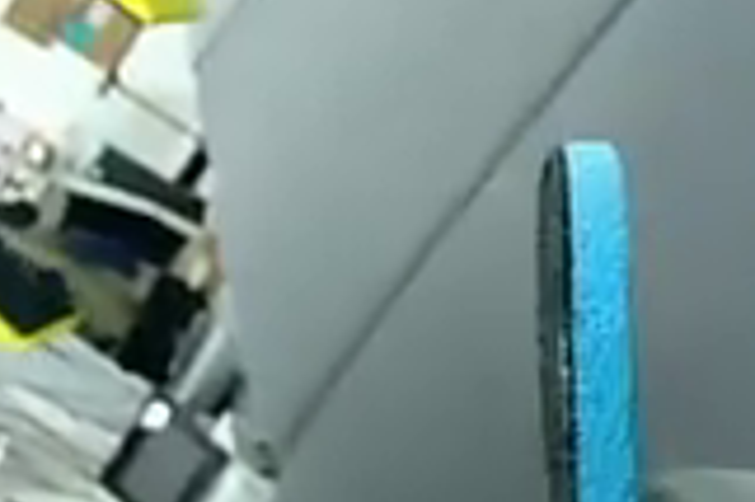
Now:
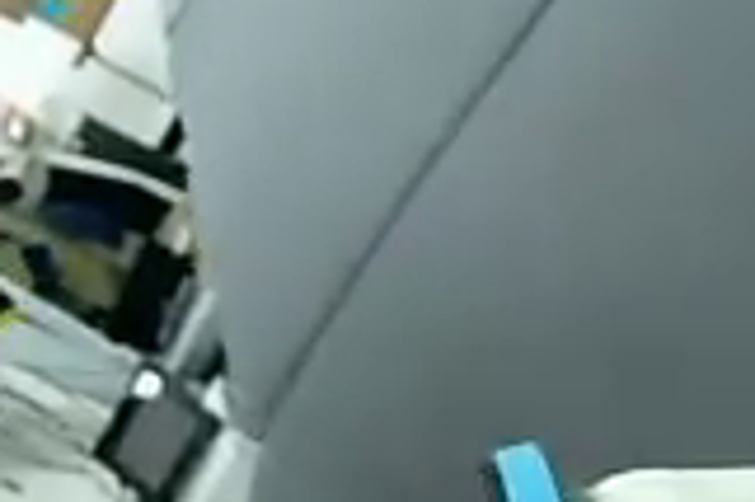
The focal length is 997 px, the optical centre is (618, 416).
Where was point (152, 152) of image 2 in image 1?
[170, 185]
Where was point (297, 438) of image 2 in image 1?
[320, 463]
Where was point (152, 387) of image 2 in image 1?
[160, 417]
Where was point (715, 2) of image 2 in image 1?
[742, 66]
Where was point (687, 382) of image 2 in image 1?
[704, 424]
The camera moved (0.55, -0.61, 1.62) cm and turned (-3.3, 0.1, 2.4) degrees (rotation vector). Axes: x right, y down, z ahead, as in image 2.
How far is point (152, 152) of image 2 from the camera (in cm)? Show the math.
Match in image 1: (170, 185)
Lens distortion: too large to triangulate
Estimated depth ≈ 400.0 cm
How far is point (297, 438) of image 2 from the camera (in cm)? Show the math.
Match in image 1: (320, 463)
Lens distortion: too large to triangulate
Estimated depth ≈ 46.6 cm
